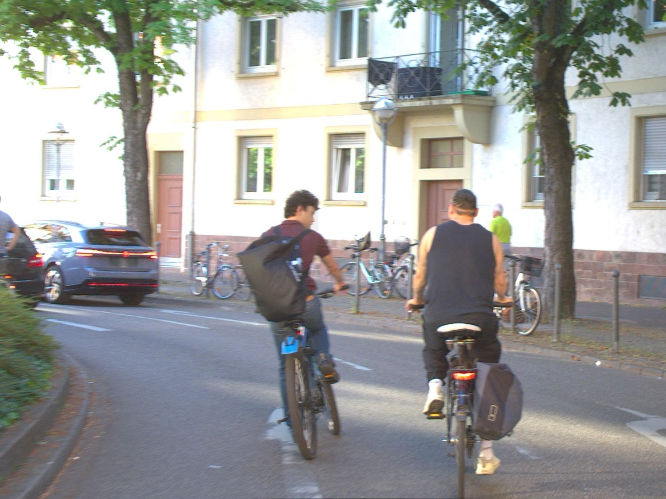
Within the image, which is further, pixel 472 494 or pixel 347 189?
pixel 347 189

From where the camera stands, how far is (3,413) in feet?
29.0

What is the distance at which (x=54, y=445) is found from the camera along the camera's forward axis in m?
9.23

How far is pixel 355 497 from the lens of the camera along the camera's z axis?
804 centimetres

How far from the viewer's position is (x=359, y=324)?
862 inches

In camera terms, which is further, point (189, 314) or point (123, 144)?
point (123, 144)

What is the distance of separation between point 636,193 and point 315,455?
57.9 ft

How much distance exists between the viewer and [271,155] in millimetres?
34423

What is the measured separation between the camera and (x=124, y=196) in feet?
123

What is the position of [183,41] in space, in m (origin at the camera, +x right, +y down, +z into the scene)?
(-3.41, -4.71, 32.51)

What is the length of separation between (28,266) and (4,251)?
0.54 meters

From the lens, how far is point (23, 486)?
778 cm

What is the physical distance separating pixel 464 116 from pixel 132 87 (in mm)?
11022

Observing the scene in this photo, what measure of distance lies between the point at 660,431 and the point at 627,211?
1519 cm

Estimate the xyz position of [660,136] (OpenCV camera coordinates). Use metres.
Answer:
(5.82, -2.00, 25.30)

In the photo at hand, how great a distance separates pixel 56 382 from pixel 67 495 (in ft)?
9.68

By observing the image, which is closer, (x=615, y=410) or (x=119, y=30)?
(x=615, y=410)

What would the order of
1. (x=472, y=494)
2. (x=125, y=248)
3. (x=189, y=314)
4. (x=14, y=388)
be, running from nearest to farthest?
(x=472, y=494)
(x=14, y=388)
(x=189, y=314)
(x=125, y=248)

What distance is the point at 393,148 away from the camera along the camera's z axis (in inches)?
1235

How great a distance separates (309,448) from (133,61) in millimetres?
23040

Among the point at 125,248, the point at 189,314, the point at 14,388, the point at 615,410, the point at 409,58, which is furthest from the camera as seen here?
the point at 409,58

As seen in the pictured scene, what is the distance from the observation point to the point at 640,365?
1602cm

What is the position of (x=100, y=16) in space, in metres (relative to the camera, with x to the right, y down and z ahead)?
(-5.09, -5.09, 31.37)
